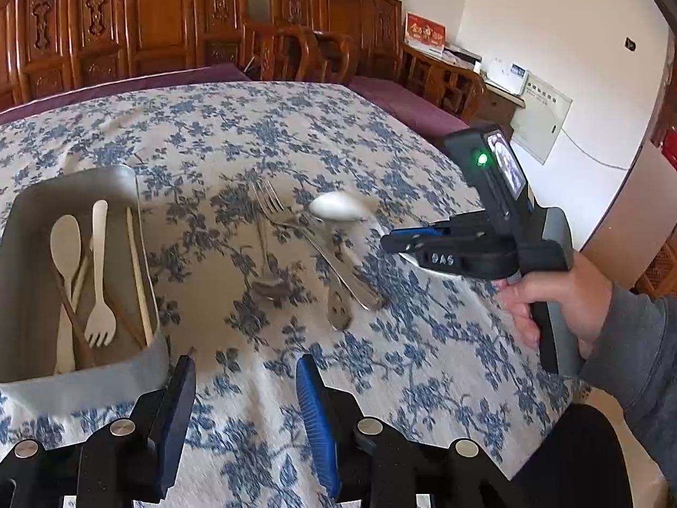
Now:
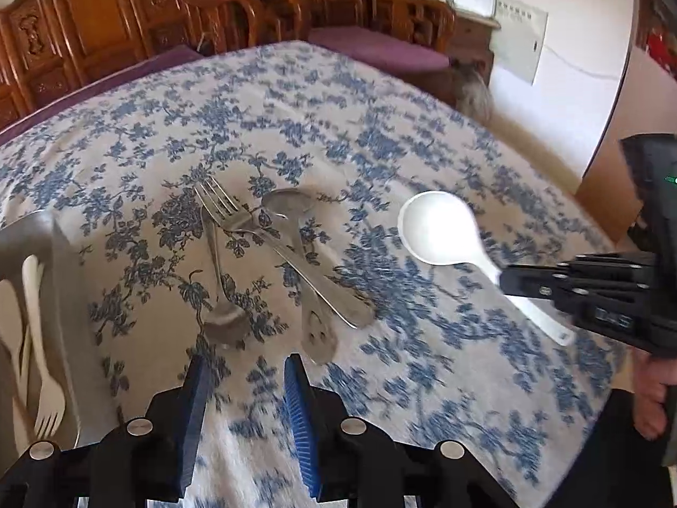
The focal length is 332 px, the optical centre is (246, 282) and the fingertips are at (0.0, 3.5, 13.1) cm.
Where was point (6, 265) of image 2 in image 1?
[74, 204]
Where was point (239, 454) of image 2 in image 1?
[270, 387]
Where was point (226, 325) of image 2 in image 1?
[272, 286]
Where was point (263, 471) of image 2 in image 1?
[289, 403]
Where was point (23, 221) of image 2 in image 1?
[95, 171]
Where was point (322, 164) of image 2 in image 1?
[352, 191]
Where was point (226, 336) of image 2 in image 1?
[271, 293]
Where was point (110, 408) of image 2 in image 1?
[160, 334]
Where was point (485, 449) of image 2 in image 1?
[460, 421]
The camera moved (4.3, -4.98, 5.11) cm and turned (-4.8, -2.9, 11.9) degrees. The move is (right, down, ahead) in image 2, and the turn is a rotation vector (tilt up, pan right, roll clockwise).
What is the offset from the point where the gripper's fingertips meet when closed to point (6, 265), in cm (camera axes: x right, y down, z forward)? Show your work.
In image 1: (74, 204)
Lens distortion: too large to triangulate
Depth ≈ 24.4 cm
Right of the camera ≈ -21.9 cm
Down from the camera ≈ -1.5 cm
Offset = (right, down, depth) - fingertips = (-21.9, -1.5, 24.4) - (0.0, 3.5, 13.1) = (-21.9, -5.0, 11.3) cm
Would closing now pinch that exact spot? no
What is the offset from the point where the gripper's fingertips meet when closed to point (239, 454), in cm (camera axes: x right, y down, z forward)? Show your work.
In image 1: (270, 387)
Lens distortion: too large to triangulate
Depth ≈ 16.7 cm
Right of the camera ≈ -0.4 cm
Down from the camera ≈ 9.6 cm
Offset = (right, down, depth) - fingertips = (-0.4, 9.6, 16.7) - (0.0, 3.5, 13.1) = (-0.4, 6.1, 3.6) cm
Would closing now pinch that exact spot? no
